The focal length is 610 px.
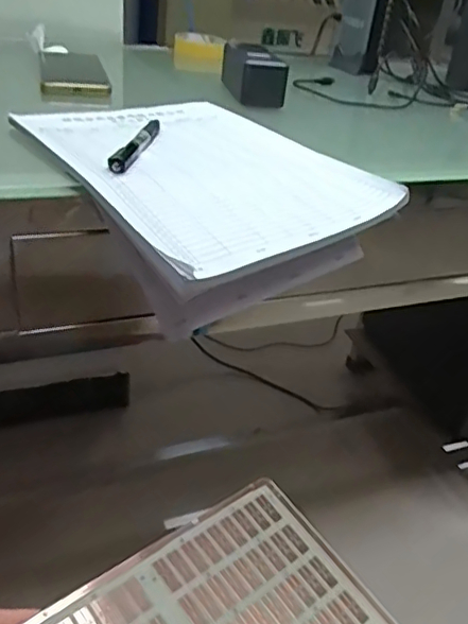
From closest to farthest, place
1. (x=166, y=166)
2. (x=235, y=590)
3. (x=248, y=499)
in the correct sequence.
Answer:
(x=235, y=590)
(x=248, y=499)
(x=166, y=166)

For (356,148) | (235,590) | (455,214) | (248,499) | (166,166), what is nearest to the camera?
(235,590)

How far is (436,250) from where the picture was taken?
2.257 feet

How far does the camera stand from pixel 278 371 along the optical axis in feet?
4.877

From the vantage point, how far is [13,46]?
1.001 m

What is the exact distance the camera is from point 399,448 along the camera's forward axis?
125.7 centimetres

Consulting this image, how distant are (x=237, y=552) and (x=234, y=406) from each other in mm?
1030

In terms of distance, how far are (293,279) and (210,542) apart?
0.208 m

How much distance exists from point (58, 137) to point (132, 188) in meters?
0.111

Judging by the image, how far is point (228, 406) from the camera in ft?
4.740

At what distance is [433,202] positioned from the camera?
2.220 ft

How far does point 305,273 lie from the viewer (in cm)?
48.4

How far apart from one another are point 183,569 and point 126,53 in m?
0.850

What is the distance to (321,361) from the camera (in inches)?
61.06

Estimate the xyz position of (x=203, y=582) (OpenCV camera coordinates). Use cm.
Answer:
(-2.1, 18.2, 40.0)

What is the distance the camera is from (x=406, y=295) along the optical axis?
70.2cm

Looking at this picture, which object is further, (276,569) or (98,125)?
(98,125)

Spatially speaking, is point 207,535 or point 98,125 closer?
point 207,535

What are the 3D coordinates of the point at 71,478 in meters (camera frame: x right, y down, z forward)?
(-0.270, 0.277, 1.003)

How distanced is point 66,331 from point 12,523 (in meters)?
0.516

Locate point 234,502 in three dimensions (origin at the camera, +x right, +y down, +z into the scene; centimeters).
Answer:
(0.0, 14.4, 45.0)

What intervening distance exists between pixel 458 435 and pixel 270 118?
0.793 metres

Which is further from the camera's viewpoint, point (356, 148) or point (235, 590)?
point (356, 148)
